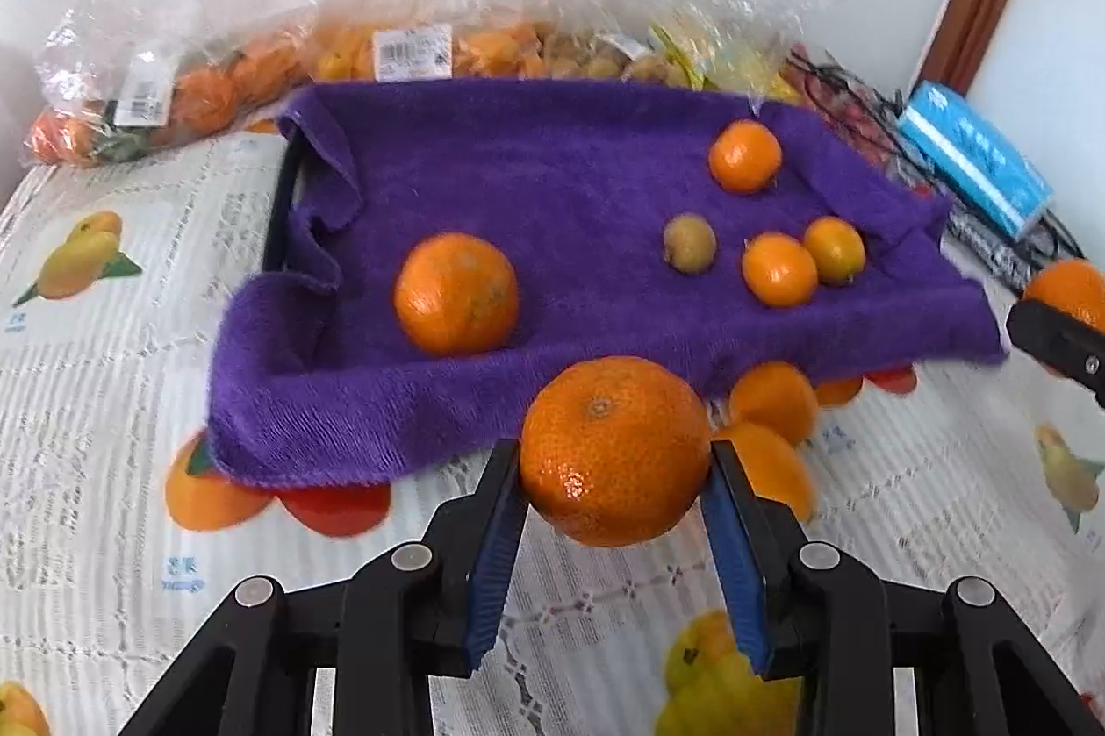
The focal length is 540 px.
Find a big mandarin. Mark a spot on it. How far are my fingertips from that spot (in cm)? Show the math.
Where the fingertips would meet: pixel (612, 457), depth ≈ 13.1 cm
Big mandarin: pixel (614, 438), depth ≈ 10.0 cm
Forward = object depth - fingertip depth = 10.0 - 13.1 = -3.1 cm
Right of the fingertips ≈ 0.1 cm
Down from the fingertips ≈ -1.2 cm
Distance = √(forward² + right² + down²) = √((-3.1)² + 0.1² + (-1.2)²) = 3.3 cm
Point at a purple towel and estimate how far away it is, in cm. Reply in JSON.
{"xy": [570, 176], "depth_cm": 28.4}
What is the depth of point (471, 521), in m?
0.09
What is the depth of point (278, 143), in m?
0.26
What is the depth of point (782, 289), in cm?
23.1
